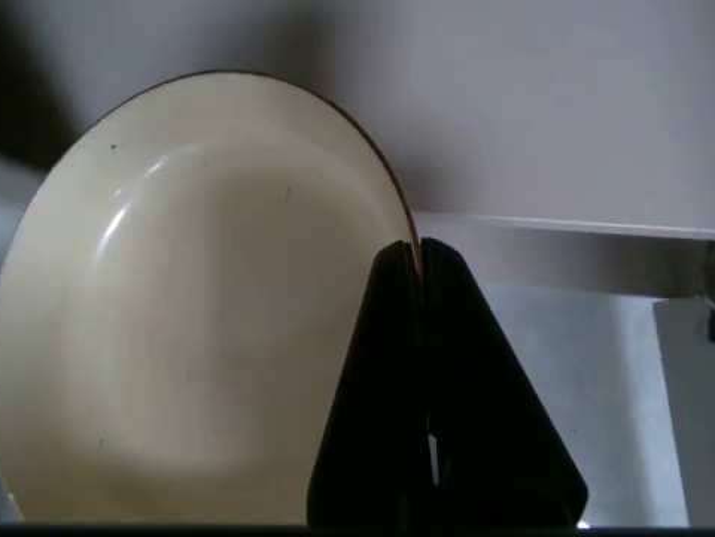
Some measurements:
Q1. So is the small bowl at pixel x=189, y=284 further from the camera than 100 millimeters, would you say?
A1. Yes.

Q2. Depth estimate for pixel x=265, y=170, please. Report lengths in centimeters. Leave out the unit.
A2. 17.1

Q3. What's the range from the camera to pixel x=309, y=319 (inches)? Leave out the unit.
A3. 6.6

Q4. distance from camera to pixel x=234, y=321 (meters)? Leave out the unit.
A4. 0.175

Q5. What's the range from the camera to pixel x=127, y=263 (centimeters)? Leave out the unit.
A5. 18.2

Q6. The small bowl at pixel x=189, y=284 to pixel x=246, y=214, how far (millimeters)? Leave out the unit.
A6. 33

